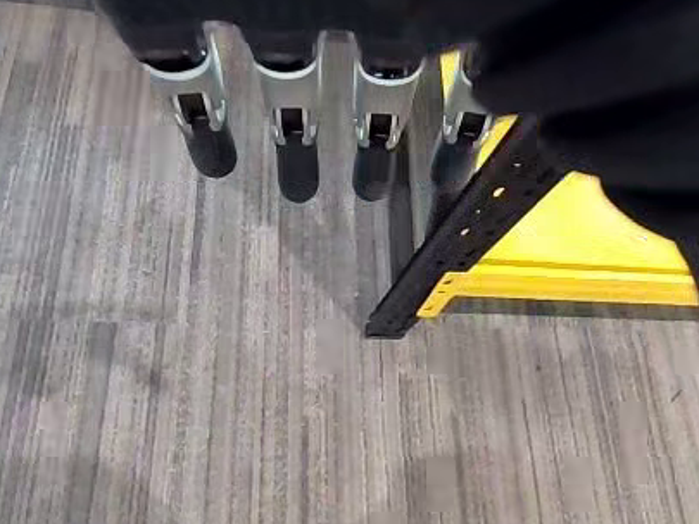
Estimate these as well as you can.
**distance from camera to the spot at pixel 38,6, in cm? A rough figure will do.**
Around 75 cm

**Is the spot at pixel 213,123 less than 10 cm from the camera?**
No

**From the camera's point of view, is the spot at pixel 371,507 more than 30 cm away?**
Yes

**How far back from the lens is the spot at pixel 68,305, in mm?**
Around 593 mm

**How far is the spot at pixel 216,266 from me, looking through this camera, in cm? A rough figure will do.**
Around 65 cm

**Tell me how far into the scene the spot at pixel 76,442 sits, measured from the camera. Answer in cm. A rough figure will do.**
Around 54 cm

